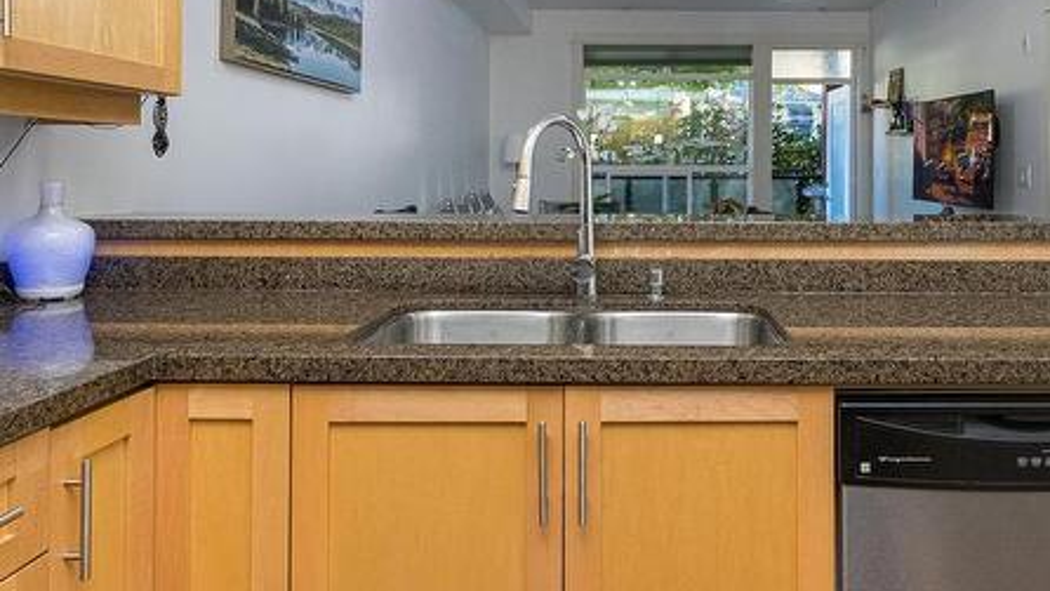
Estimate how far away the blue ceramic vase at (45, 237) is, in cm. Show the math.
Endpoints: (48, 182), (48, 301)
Physical size: about 21.9 cm
Size in the image = 301 - 182 = 119 px
Focal length: about 840 px
Distance from the camera = focal length * physical size / size in the image = 840 * 21.9 / 119 = 154.6 cm
